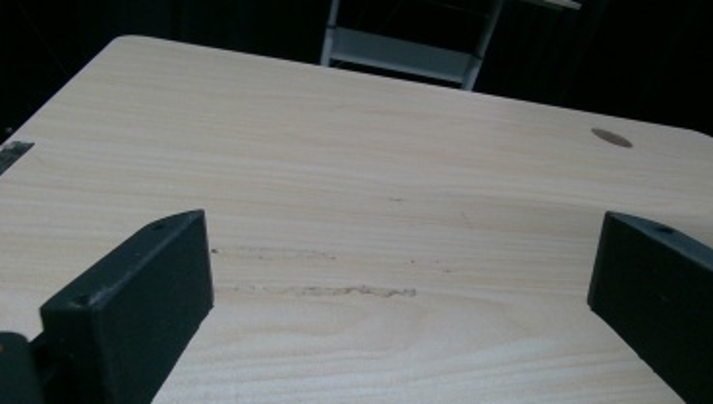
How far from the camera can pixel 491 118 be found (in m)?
0.450

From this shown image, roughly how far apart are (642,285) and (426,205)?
193 millimetres

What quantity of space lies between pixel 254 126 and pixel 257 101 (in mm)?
49

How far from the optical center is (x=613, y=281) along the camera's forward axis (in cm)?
9.4

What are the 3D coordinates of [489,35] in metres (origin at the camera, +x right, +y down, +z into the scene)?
(0.623, -0.777, 1.937)

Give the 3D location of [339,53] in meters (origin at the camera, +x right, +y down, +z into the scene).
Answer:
(-0.078, -0.676, 1.900)

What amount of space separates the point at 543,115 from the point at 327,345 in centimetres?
44.5

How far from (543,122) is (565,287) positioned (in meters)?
0.299

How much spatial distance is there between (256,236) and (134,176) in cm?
8.3

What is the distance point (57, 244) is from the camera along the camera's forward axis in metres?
0.187

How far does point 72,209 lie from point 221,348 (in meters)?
0.111

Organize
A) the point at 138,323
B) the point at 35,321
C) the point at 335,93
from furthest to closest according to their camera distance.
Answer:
the point at 335,93
the point at 35,321
the point at 138,323

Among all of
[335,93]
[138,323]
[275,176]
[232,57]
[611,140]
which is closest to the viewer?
[138,323]

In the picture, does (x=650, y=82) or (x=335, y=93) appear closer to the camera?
(x=335, y=93)

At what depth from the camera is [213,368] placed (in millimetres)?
154

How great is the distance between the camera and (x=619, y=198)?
0.354 metres

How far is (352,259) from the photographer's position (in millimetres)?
218

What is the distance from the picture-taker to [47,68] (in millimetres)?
1253

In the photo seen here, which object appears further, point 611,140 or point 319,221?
point 611,140

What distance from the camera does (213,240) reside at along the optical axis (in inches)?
8.22

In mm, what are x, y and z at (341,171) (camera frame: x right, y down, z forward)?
(-11, -21, 291)

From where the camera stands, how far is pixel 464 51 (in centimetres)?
215.6

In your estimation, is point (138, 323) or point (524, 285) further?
point (524, 285)
